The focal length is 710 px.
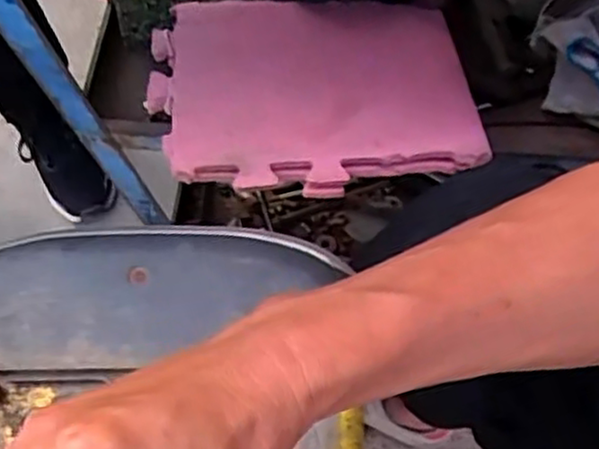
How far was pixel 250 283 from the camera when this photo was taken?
1.407ft

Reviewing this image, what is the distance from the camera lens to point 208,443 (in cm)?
24.0

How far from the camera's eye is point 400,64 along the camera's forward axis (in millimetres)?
679

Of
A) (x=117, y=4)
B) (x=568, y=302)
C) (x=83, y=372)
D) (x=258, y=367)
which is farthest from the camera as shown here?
(x=117, y=4)

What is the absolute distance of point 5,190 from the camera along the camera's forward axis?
1147 mm

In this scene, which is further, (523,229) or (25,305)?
(25,305)

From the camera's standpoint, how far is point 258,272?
1.413 feet

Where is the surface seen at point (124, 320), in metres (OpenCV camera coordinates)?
(-0.102, 0.057, 0.422)

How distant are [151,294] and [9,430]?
11.1 cm

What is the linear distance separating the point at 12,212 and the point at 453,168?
0.775m

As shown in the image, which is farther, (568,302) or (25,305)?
(25,305)

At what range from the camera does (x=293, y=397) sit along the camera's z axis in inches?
10.27

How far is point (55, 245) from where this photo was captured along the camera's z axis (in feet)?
1.469

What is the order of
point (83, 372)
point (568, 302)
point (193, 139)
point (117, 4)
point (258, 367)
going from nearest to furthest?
1. point (258, 367)
2. point (568, 302)
3. point (83, 372)
4. point (193, 139)
5. point (117, 4)

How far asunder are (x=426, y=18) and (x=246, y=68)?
0.202 metres

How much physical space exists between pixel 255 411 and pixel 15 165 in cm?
101.6

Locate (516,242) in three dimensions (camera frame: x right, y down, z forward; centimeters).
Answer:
(9.5, 0.8, 30.6)

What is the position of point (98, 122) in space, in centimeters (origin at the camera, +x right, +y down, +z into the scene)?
(-18.5, -9.2, 68.2)

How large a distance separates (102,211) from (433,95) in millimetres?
591

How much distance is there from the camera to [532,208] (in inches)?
12.55

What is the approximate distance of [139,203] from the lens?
823 mm

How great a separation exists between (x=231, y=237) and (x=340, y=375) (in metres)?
0.194
